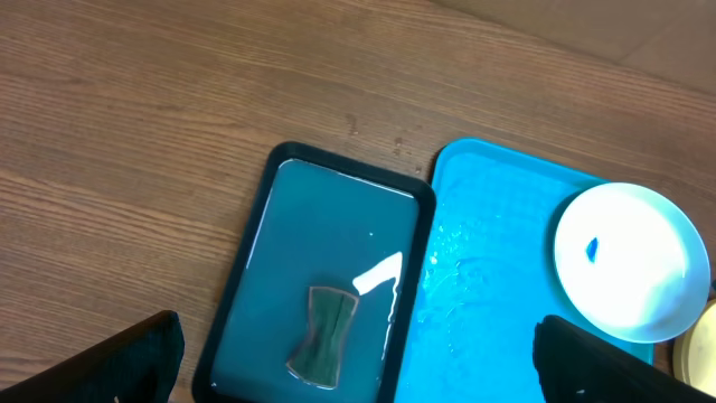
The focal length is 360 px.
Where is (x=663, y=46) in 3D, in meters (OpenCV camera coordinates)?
(0.411, -0.211, 0.486)

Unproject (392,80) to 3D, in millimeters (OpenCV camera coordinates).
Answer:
(41, -156, 462)

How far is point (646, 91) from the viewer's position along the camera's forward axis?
1.706 ft

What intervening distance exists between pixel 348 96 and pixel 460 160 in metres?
0.159

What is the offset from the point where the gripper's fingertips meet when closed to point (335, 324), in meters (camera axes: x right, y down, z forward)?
(-0.024, 0.091, 0.278)

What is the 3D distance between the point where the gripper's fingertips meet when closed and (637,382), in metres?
0.059

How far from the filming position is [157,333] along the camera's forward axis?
0.274 ft

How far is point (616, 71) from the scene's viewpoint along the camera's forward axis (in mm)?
520

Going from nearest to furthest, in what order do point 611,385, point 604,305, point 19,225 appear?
point 611,385 < point 19,225 < point 604,305

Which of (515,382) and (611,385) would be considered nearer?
(611,385)

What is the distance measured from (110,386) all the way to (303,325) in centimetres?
32.3

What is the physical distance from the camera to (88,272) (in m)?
0.363

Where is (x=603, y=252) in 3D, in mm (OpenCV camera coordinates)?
(301, 61, 444)

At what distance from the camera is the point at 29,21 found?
0.409m

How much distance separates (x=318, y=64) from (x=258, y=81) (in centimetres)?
7.6

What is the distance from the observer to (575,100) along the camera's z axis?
497 mm

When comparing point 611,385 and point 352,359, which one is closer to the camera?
point 611,385

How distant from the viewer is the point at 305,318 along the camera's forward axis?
0.380 m

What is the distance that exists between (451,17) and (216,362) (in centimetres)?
51.2

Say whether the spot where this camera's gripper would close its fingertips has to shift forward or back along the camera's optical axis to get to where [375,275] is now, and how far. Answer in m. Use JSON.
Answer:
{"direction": "forward", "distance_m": 0.305}

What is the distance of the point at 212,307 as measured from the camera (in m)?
0.373

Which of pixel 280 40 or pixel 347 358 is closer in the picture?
pixel 347 358

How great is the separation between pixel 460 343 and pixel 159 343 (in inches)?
14.72

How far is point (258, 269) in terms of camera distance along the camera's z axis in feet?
1.259

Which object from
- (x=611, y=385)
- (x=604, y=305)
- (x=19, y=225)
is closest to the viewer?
(x=611, y=385)

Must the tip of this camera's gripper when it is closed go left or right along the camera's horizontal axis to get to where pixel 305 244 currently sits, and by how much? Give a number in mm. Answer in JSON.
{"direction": "left", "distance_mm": 57}

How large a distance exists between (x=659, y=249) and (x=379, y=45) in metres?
0.439
